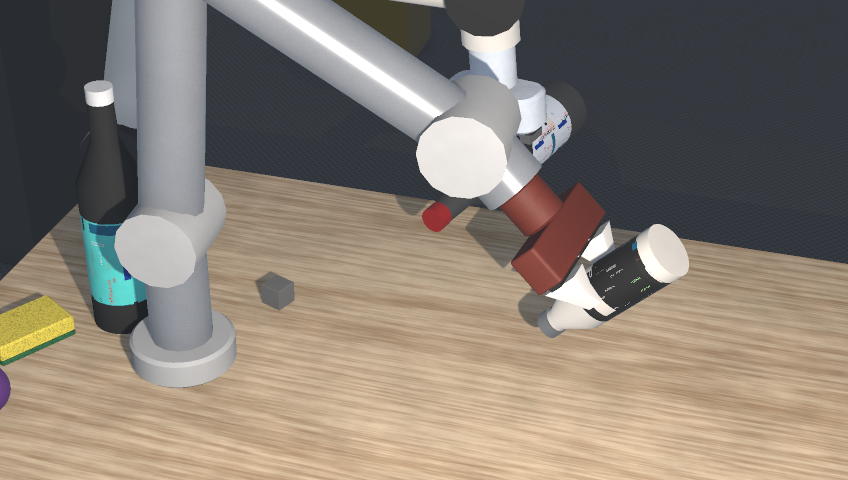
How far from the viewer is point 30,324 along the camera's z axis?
1529mm

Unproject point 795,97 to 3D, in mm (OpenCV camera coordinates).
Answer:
(1200, -460, 4304)

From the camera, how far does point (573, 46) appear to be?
462.4cm

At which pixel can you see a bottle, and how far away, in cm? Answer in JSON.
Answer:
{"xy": [622, 280], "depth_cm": 131.1}

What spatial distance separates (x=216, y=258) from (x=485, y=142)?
545mm

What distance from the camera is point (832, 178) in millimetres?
3850

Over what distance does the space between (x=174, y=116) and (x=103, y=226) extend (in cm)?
22.3

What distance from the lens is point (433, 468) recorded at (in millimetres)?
1370

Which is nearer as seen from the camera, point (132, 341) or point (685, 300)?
point (132, 341)

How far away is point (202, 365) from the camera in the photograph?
1465 mm

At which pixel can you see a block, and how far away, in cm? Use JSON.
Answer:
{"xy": [278, 292], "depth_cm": 159.1}

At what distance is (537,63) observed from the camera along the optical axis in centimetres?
449.9

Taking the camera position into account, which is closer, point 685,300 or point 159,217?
point 159,217

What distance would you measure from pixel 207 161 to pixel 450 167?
2666 mm

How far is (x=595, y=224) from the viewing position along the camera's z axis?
4.502 ft

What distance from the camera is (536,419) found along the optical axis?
1439 millimetres

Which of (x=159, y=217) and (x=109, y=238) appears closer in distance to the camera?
(x=159, y=217)

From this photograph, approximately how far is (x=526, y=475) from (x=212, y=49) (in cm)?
341.8

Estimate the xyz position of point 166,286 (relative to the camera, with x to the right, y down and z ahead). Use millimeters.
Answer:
(-273, 49, 1411)
